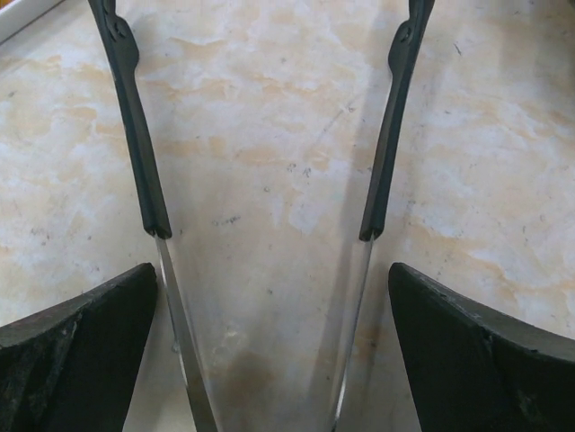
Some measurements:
The photo places the point at (446, 80) at a depth of 19.1 centimetres.
The depth at the point at (238, 19) is 19.7 centimetres.
The depth at the point at (173, 208) is 16.2 centimetres.
